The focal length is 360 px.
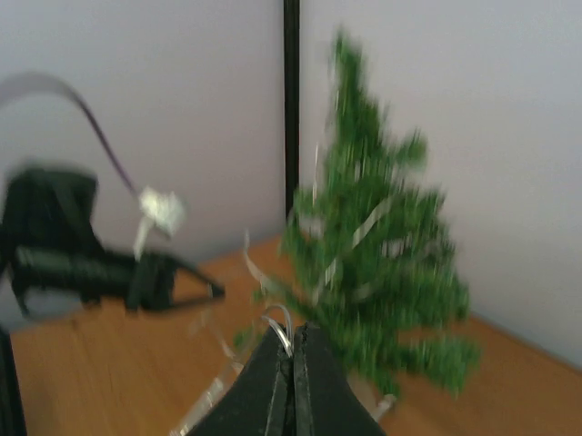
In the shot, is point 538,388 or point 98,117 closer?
point 538,388

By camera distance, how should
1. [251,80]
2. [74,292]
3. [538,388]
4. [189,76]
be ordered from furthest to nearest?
1. [251,80]
2. [189,76]
3. [538,388]
4. [74,292]

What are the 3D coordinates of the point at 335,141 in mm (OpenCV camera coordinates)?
(42, -70, 334)

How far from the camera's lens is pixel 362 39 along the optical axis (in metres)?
0.744

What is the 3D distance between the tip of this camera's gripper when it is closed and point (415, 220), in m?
0.240

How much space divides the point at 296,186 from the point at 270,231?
15.5cm

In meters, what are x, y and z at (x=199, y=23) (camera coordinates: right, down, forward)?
(-0.191, -0.407, 0.742)

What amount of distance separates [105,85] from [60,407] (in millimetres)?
544

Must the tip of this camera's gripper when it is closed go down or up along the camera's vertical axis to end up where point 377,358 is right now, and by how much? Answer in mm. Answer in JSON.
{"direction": "down", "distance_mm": 98}

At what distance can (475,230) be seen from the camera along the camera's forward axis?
2.205 feet

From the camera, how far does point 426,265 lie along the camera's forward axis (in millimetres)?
339

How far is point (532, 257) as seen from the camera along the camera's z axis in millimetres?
607

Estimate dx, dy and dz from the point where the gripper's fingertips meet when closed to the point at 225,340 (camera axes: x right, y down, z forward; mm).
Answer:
(-118, 188, 537)

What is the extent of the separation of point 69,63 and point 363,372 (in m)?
0.678

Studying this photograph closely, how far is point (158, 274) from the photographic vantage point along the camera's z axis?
36.5 cm

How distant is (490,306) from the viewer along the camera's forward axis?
2.267 feet

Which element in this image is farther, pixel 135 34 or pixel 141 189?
pixel 141 189

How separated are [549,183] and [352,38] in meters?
0.478

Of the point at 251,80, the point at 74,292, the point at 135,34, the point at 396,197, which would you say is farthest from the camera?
the point at 251,80

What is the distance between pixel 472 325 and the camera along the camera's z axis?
0.670 metres

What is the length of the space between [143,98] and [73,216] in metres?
0.467

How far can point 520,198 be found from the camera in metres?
0.595

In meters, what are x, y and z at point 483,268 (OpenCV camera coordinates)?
(0.371, 0.100, 0.680)

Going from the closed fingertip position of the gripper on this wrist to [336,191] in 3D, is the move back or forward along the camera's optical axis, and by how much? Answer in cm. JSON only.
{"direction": "forward", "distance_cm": 22.9}

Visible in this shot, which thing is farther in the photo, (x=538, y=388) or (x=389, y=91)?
(x=389, y=91)

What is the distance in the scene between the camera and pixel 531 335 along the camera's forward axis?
645 mm

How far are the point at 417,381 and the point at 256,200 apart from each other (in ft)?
2.017
